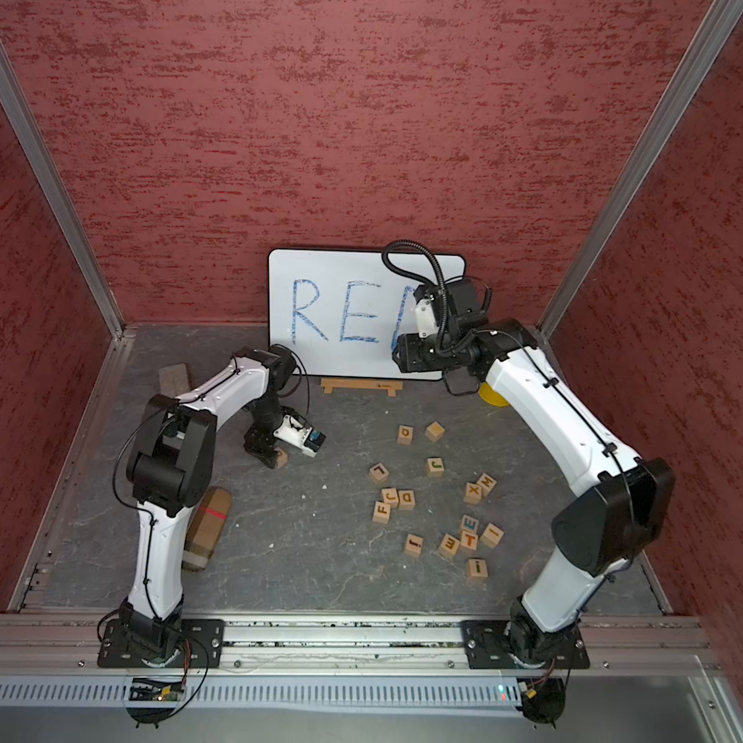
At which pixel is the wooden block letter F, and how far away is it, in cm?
(382, 512), 88.0 cm
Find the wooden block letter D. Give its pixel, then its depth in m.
(406, 499), 0.896 m
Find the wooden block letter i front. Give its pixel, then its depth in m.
(476, 566), 0.814 m
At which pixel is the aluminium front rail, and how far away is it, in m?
(3, 645), 0.774 m
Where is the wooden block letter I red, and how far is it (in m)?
(414, 545), 0.840 m
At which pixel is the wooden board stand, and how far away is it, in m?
(392, 387), 1.054 m
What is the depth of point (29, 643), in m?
0.768
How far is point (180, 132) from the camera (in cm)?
86.7
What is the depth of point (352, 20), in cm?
72.3
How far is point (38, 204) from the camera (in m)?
0.925
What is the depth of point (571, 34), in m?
0.744
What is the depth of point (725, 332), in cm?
73.4
